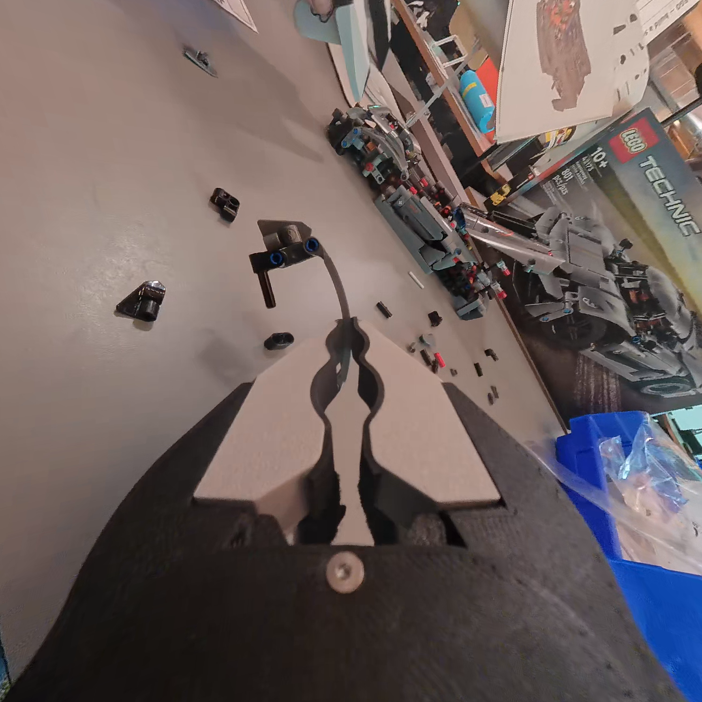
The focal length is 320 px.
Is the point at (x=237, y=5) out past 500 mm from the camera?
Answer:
No
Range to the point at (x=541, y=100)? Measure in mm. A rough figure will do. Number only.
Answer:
404
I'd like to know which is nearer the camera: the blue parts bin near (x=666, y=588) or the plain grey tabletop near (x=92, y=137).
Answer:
plain grey tabletop
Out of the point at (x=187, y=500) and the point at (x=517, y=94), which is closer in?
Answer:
point at (x=187, y=500)
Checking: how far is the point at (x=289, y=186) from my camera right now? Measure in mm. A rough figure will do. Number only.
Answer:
254
